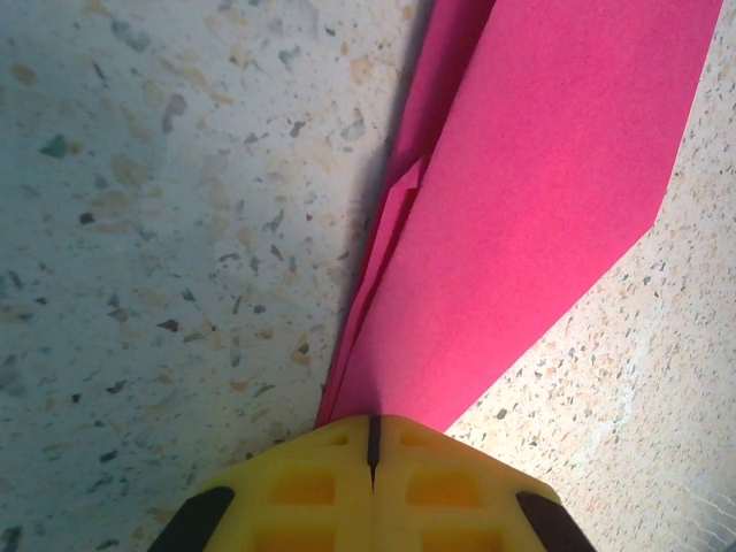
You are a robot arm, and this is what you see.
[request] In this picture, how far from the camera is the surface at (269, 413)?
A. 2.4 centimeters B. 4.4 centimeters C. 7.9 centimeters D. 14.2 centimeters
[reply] C
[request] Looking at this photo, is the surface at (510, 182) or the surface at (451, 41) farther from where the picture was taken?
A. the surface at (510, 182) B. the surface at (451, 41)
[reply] A
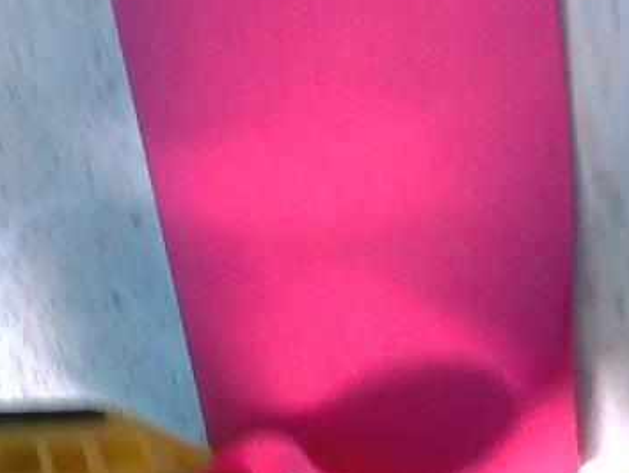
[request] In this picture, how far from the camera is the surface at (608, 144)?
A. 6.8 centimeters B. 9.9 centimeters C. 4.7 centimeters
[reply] B
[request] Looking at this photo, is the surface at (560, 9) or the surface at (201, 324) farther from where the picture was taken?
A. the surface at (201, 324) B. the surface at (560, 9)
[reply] A
